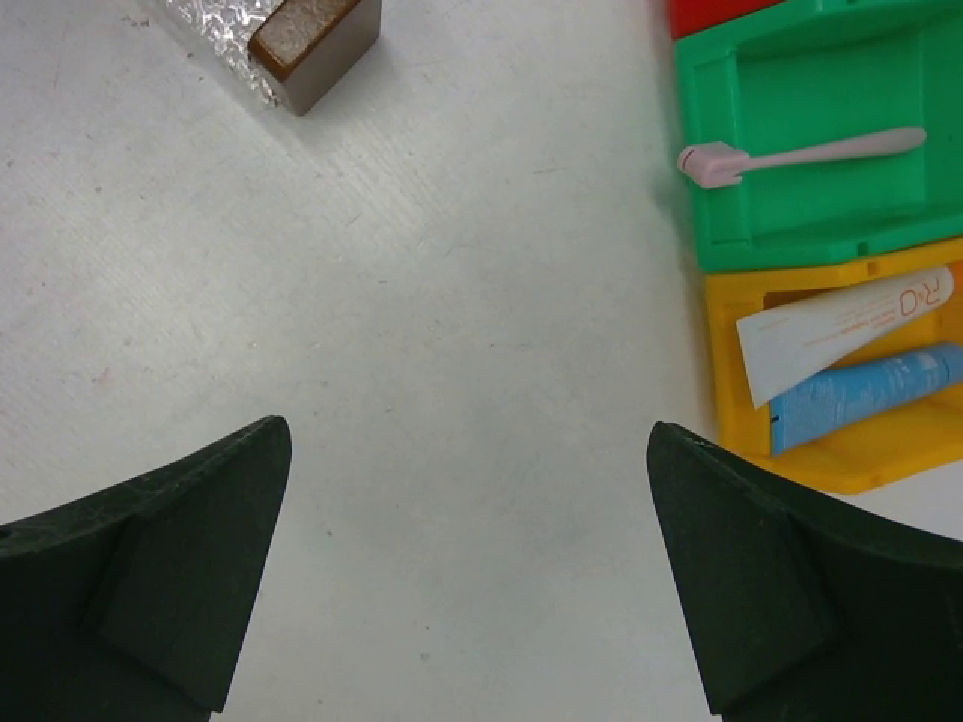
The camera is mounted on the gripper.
Operator: How close are the fingertips to the yellow bin near 911,439, distance-wise? Tell me briefly.
Robot: Around 29.8 centimeters, I'd say.
Operator: Does aligning the hand with the toothbrush near 713,164 involve moving right? Answer yes or no.
Robot: Yes.
Operator: How far should I advance the hand so its fingertips are level with the toothbrush near 713,164? Tell me briefly.
Robot: Approx. 16.9 centimeters.
